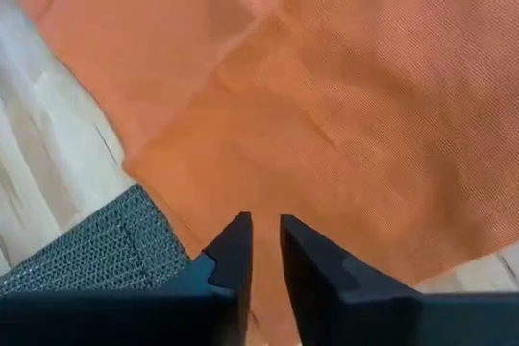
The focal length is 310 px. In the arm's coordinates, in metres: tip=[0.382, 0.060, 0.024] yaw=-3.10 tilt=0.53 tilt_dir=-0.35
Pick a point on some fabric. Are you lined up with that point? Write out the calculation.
Fabric: at (348, 116)
Where the gripper would land: (298, 205)
Offset right in the image ≈ 0.020 m
Offset up in the image ≈ 0.039 m
Image right, in the arm's axes = (cos(yaw), sin(yaw)) = (cos(-3.10), sin(-3.10)) = (-0.999, -0.042)
Image up, in the arm's axes = (-sin(yaw), cos(yaw)) = (0.042, -0.999)
Move = offset right * image right + offset up * image up = 0.020 * (-0.999, -0.042) + 0.039 * (0.042, -0.999) = (-0.018, -0.040) m
New position = tip + move = (0.382, 0.060) + (-0.018, -0.040) = (0.364, 0.020) m
Length of the move = sqrt((-0.018)^2 + (-0.040)^2) = 0.044 m
Lined up (within 0.02 m)? 0.044 >= 0.02, so no
